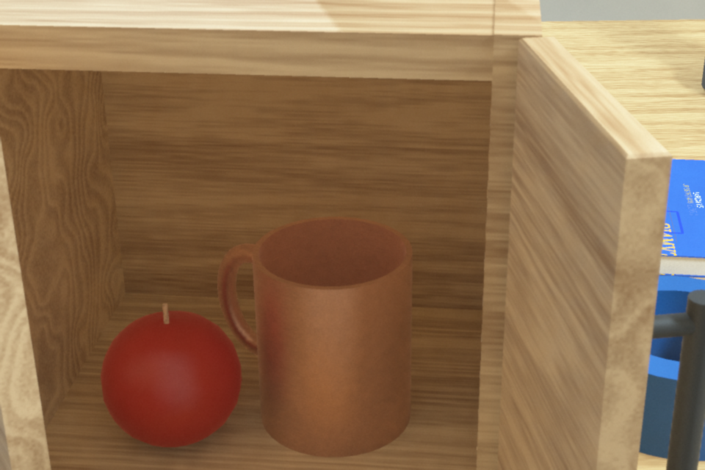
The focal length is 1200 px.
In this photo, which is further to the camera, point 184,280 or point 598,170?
point 184,280

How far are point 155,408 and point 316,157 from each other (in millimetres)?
189

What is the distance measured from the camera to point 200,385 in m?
0.569

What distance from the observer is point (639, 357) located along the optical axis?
37.8 cm

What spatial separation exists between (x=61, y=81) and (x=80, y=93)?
1.17 inches

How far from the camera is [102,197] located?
69.1 centimetres

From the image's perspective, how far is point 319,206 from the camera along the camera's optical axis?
70.1cm

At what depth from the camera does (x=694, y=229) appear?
0.818 m

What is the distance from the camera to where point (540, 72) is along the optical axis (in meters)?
0.425

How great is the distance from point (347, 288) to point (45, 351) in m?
0.168

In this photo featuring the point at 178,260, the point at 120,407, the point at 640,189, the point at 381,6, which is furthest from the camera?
the point at 178,260

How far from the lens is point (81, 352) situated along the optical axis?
66.6cm

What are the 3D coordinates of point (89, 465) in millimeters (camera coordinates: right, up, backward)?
(-128, -112, -588)

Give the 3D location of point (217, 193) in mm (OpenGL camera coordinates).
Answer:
(-79, 24, -705)

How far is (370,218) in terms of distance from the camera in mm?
700

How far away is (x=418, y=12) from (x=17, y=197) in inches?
8.45

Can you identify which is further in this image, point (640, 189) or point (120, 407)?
point (120, 407)

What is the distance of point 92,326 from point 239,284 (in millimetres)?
94

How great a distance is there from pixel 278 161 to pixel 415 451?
0.192 metres

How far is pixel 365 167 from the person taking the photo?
2.252 feet

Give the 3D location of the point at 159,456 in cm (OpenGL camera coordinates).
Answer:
(-9.5, -10.9, -59.4)

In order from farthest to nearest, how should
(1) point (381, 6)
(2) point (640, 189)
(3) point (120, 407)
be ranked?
(3) point (120, 407)
(1) point (381, 6)
(2) point (640, 189)
